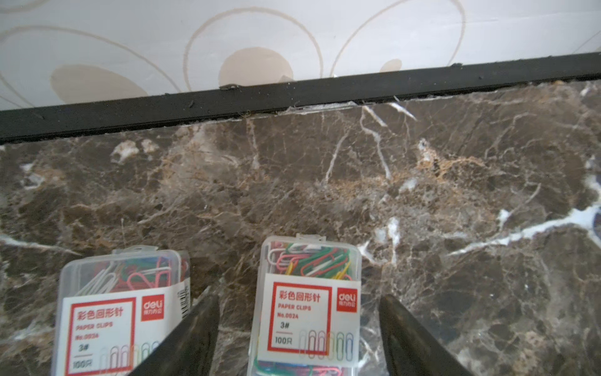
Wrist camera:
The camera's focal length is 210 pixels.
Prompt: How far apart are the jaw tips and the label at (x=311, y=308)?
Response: Something like 8mm.

